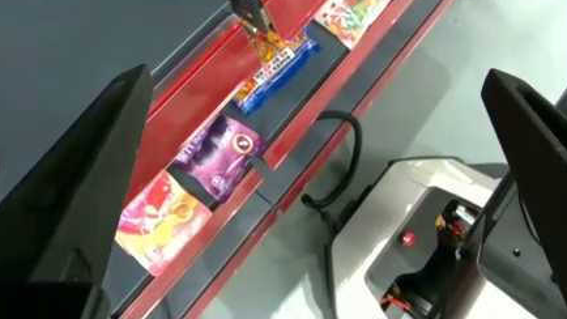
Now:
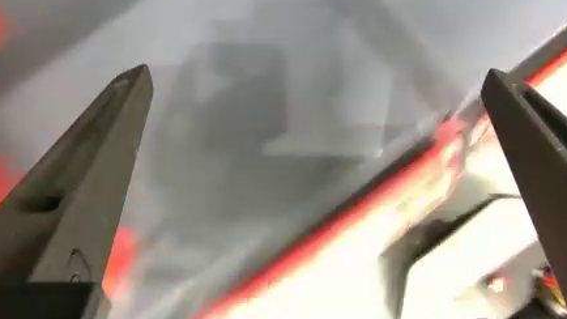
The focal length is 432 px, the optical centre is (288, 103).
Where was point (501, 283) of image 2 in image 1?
[410, 236]
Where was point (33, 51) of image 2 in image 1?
out of view
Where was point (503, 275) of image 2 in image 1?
[411, 229]
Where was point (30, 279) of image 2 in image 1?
on the gripper
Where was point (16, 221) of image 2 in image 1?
on the gripper
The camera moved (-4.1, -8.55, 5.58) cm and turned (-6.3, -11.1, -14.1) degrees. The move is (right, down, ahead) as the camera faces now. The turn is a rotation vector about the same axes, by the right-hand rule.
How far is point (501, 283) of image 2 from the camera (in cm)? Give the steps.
Match in image 1: (410, 236)
Lens distortion: small
Corrected for the turn = (410, 236) rotated by (6.3, 11.1, 14.1) degrees = (467, 230)
Parallax in y = 230 - 283 = -53 px
Pixels from centre = 230 - 103 = 127 px
Depth = (focal length · move down - pixels from centre · move ahead) / parallax = (432 · (-8.55) - 127 · 5.58) / (-53) = (-3693.6 - 708.66) / (-53) = -4402.26 / (-53) = 83.1 cm
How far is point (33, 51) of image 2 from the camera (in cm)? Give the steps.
Match in image 1: out of view, so can't triangulate
Estimated depth ≈ 21.7 cm
